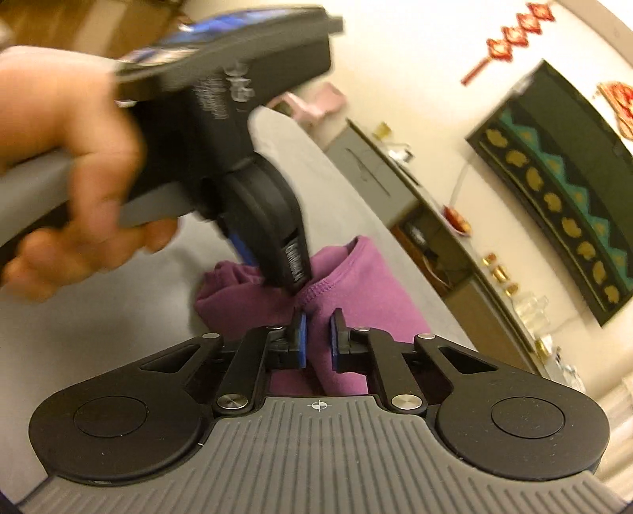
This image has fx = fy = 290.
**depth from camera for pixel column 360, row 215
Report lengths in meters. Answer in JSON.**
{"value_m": 0.60}

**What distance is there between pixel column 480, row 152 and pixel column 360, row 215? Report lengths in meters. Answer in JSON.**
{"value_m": 1.31}

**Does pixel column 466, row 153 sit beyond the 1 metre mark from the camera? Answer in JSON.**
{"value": true}

